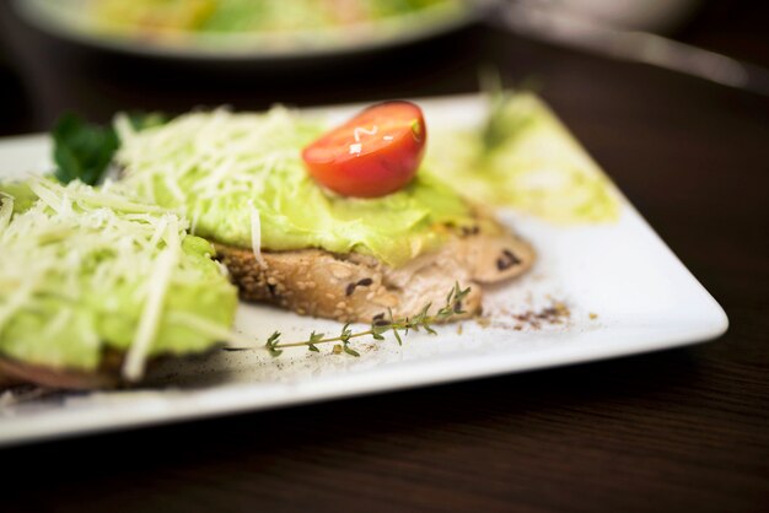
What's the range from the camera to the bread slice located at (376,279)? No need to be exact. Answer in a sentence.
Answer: The photo places the bread slice located at (376,279) at a depth of 0.25 m.
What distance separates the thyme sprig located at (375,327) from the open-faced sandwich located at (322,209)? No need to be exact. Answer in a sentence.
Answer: The distance of the thyme sprig located at (375,327) from the open-faced sandwich located at (322,209) is about 0.03 m.
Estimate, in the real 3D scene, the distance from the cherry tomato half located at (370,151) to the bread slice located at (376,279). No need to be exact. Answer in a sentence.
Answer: The estimated distance from the bread slice located at (376,279) to the cherry tomato half located at (370,151) is 0.03 m.
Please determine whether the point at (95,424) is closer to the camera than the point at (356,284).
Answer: yes
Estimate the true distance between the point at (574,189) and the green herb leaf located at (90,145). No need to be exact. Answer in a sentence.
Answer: The distance from the point at (574,189) to the green herb leaf located at (90,145) is 0.14 m.
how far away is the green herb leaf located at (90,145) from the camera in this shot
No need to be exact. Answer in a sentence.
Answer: The green herb leaf located at (90,145) appears at a camera distance of 0.29 m.
